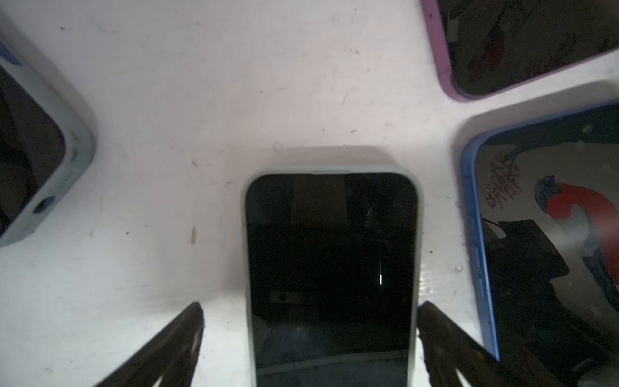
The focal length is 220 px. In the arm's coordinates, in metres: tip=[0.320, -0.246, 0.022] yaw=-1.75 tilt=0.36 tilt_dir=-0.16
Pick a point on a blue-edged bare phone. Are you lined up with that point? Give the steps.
Blue-edged bare phone: pixel (540, 170)
Where the gripper would land: (308, 310)
Offset right in the picture: about 0.091 m
Offset up in the picture: about 0.057 m
Picture right, in the arm's axes = (cos(yaw), sin(yaw)) = (cos(-1.75), sin(-1.75)) = (-0.178, -0.984)
Picture up, in the arm's axes = (-sin(yaw), cos(yaw)) = (0.984, -0.178)
Move = offset right * picture right + offset up * picture up = 0.091 * (-0.178, -0.984) + 0.057 * (0.984, -0.178) = (0.040, -0.100) m
New position = tip + move = (0.320, -0.246) + (0.040, -0.100) = (0.360, -0.346) m
Length of the move = sqrt(0.040^2 + (-0.100)^2) = 0.108 m
Lined up (within 0.02 m)? 0.108 >= 0.02, so no
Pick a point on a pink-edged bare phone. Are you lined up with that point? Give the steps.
Pink-edged bare phone: pixel (499, 43)
Where the gripper would land: (308, 310)
Offset right in the picture: about 0.073 m
Offset up in the picture: about 0.102 m
Picture right, in the arm's axes = (cos(yaw), sin(yaw)) = (cos(-1.75), sin(-1.75)) = (-0.178, -0.984)
Picture up, in the arm's axes = (-sin(yaw), cos(yaw)) = (0.984, -0.178)
Move = offset right * picture right + offset up * picture up = 0.073 * (-0.178, -0.984) + 0.102 * (0.984, -0.178) = (0.087, -0.090) m
New position = tip + move = (0.320, -0.246) + (0.087, -0.090) = (0.407, -0.336) m
Length of the move = sqrt(0.087^2 + (-0.090)^2) = 0.125 m
Lined up (within 0.02 m)? 0.125 >= 0.02, so no
